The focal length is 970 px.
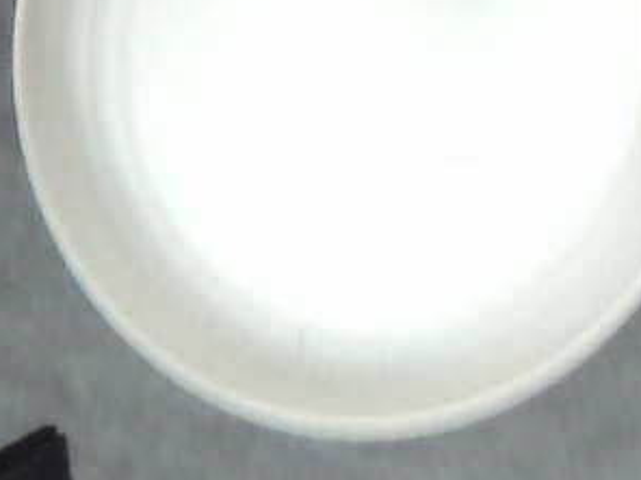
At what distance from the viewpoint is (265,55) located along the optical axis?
305 millimetres

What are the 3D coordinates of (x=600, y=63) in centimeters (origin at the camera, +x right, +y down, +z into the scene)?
(8.0, -5.0, 27.1)

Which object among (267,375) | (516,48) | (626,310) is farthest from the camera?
(267,375)

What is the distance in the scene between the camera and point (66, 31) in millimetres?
325

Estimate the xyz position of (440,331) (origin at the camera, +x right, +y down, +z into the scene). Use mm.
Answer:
(36, 27, 289)

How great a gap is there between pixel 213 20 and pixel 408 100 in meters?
0.068

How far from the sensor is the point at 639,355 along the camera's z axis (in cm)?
27.6

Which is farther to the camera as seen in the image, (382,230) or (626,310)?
(382,230)

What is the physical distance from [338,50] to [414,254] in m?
0.066

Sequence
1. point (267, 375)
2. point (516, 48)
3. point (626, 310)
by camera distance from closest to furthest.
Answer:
1. point (626, 310)
2. point (516, 48)
3. point (267, 375)

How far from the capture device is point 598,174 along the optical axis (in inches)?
10.74

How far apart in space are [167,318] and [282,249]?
4.1cm

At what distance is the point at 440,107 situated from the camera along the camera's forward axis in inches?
11.28

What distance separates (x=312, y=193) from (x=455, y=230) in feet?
0.154

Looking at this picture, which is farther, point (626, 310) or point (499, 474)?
point (499, 474)

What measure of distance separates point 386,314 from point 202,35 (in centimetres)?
10.5

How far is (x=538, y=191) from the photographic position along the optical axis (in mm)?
280

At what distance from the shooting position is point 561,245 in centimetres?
27.4

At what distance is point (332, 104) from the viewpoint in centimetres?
29.9

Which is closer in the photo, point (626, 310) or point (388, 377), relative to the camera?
point (626, 310)

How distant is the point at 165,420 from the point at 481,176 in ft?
0.458

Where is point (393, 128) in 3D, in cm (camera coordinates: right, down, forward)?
(2.2, -3.4, 29.2)

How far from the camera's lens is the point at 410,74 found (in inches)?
11.38
